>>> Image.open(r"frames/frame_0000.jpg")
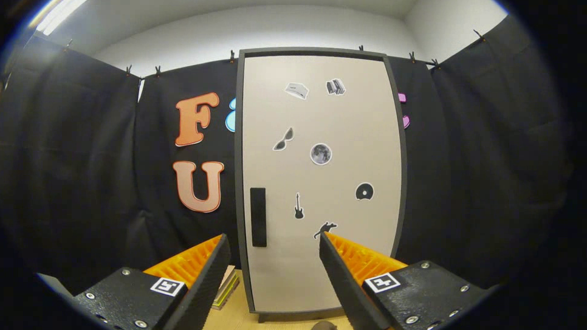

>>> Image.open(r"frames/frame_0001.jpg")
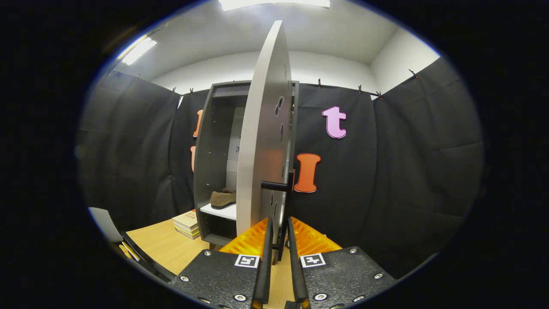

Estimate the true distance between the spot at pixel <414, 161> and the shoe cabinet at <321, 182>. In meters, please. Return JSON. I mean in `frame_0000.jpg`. {"answer_m": 0.851}
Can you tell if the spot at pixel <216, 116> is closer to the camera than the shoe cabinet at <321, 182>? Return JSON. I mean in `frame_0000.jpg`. {"answer": false}
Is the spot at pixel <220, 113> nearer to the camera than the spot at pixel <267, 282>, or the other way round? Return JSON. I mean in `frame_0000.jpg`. {"answer": "spot at pixel <267, 282>"}
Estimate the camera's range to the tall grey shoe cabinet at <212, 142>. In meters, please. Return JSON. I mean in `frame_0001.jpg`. {"answer_m": 0.591}
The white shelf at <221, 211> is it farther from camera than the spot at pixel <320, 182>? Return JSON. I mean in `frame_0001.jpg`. {"answer": false}
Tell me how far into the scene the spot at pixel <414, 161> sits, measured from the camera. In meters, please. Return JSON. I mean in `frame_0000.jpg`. {"answer_m": 0.971}
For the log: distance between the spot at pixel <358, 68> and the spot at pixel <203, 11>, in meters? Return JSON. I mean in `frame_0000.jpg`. {"answer_m": 2.342}
